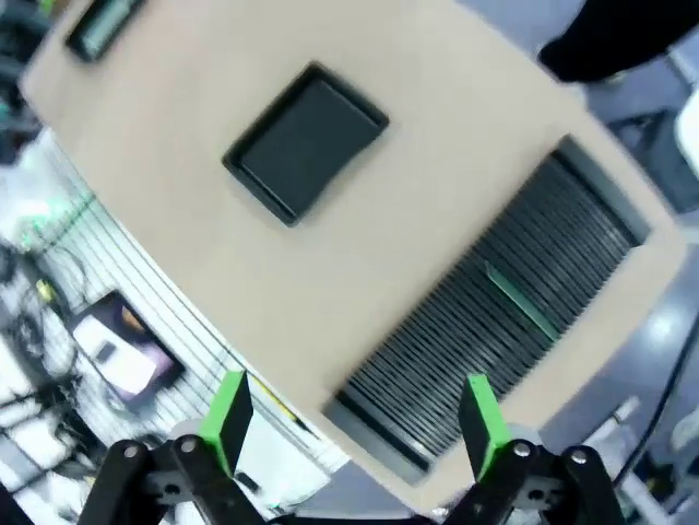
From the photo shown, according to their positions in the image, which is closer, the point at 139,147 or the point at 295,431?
the point at 139,147

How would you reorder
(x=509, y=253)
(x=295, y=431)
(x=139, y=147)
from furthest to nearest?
(x=295, y=431) → (x=139, y=147) → (x=509, y=253)

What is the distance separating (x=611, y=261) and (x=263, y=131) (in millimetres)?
509

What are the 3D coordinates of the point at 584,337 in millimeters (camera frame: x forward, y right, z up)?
(483, 336, -92)

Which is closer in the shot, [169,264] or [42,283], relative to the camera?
[169,264]

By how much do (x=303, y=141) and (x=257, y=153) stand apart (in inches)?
2.62

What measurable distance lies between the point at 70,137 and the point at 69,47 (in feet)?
0.622

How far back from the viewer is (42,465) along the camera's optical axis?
2.391 ft

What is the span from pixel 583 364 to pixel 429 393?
0.772ft

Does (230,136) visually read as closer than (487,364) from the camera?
No

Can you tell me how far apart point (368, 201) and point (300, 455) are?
486mm

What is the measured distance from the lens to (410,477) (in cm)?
48.3

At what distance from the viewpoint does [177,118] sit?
53.0 centimetres

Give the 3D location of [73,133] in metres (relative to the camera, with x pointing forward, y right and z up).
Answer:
(0.559, -0.504, 0.253)

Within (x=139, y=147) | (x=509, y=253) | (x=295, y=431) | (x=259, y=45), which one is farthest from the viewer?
(x=295, y=431)

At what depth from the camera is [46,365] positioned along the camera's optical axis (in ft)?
2.539

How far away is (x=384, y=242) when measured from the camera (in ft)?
1.671

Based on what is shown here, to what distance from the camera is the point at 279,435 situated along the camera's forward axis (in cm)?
68.2

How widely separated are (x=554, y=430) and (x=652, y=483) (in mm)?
785

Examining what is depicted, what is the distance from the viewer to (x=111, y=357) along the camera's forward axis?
630mm

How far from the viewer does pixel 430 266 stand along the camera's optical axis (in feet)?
1.657

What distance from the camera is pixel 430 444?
502 millimetres

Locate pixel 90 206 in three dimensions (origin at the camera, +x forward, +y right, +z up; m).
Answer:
(0.715, -0.564, 0.144)
